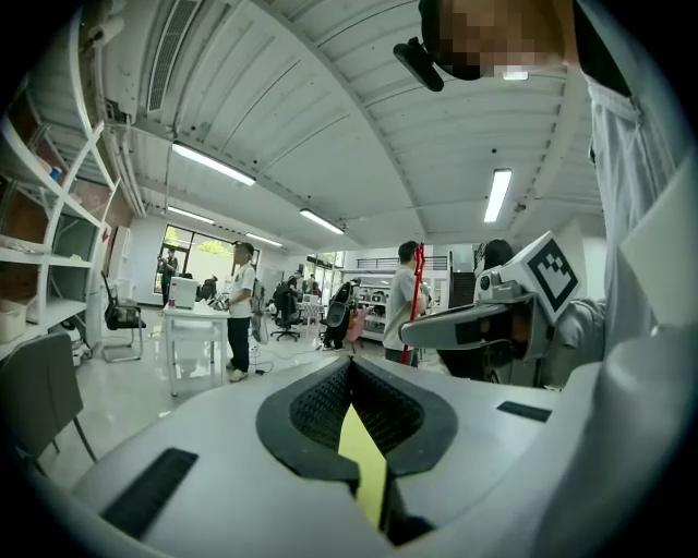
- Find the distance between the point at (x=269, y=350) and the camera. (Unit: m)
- 2.72 m
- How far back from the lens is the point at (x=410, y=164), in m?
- 2.00 m
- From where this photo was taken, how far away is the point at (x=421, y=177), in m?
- 2.22 m
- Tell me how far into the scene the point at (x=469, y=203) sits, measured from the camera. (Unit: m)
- 2.43 m
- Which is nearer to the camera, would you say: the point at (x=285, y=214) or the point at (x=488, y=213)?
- the point at (x=488, y=213)
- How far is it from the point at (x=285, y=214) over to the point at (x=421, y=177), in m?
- 3.18 m
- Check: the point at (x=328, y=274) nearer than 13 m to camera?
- yes
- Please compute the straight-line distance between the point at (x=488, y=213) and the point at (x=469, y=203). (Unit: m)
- 0.50 m
